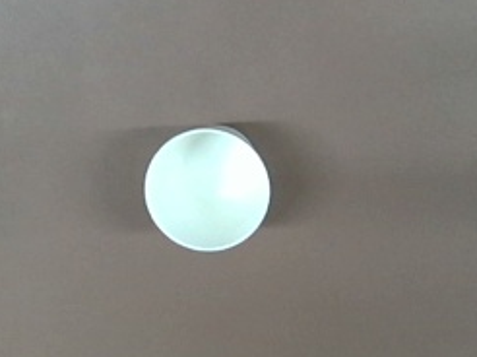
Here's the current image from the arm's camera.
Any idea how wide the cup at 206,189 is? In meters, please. 0.079 m
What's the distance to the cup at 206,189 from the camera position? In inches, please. 19.9 in
